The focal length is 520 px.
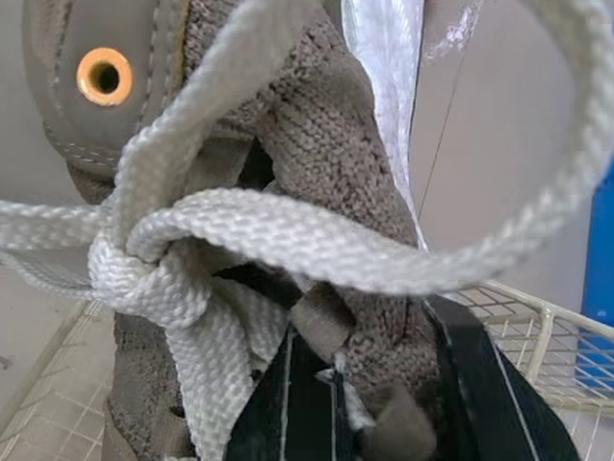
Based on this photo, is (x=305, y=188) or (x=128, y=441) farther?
(x=128, y=441)

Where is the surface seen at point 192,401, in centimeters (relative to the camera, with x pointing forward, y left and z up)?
(8.6, 1.9, -2.8)

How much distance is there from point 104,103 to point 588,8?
64 mm

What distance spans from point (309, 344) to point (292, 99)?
34 mm

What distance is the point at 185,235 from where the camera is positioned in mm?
70

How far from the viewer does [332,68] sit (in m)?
0.073

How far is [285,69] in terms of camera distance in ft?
0.239

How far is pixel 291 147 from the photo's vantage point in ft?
0.252

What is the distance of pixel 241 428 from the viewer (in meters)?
0.066

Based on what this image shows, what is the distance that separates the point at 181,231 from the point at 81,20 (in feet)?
0.118

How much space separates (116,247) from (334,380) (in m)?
0.034

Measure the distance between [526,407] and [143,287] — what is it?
0.052 m

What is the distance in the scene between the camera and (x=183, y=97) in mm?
69

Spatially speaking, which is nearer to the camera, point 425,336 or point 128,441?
point 425,336

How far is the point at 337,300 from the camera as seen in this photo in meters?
0.072

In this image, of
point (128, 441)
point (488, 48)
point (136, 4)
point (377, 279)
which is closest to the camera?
point (377, 279)

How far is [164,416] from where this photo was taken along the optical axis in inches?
3.88

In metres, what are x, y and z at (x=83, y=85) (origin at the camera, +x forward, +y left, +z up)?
(0.079, 0.033, 0.021)

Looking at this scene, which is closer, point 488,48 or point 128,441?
point 128,441

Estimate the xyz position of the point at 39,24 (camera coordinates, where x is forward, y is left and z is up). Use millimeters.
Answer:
(82, 40, 31)

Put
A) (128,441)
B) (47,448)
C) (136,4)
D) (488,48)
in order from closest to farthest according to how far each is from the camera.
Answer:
(136,4), (128,441), (47,448), (488,48)

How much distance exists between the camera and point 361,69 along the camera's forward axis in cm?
7.8
